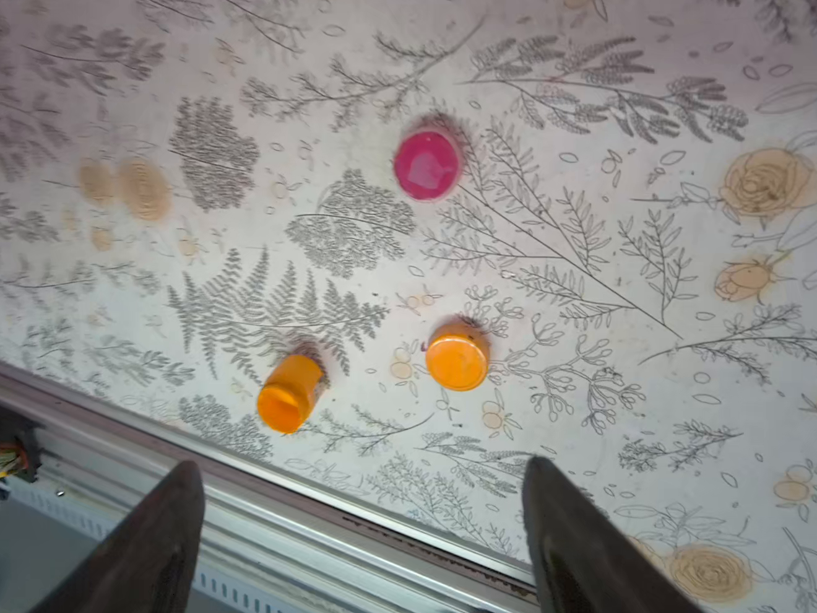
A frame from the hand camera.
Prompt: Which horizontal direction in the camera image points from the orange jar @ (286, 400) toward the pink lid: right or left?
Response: right

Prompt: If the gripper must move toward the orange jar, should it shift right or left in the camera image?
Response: left

